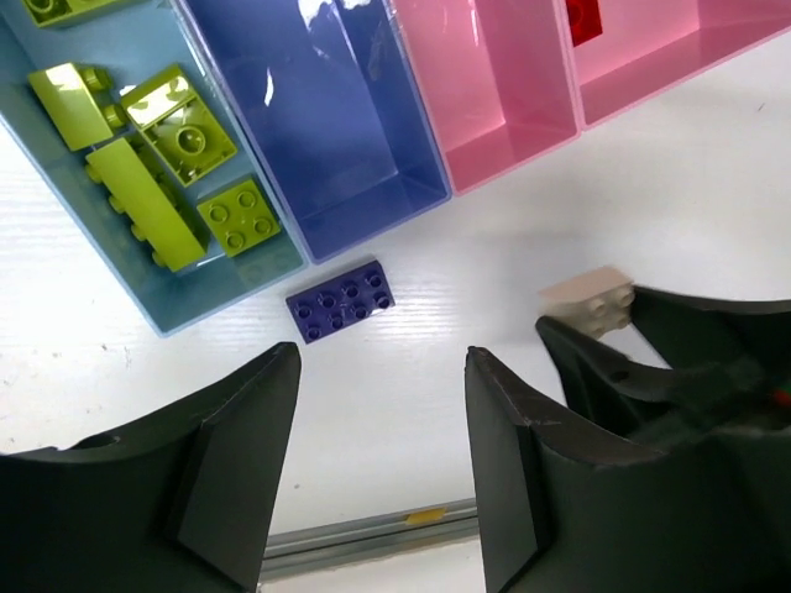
If the robot grabbed the purple brick seen at (347, 299) when it meant to grab the lime green lego seen at (174, 120), did it err to the right or left?
a: right b: left

a

Does the left side of the frame lie nearer to the lime green lego seen at (174, 120) than the right side does?
a: yes b: no

a

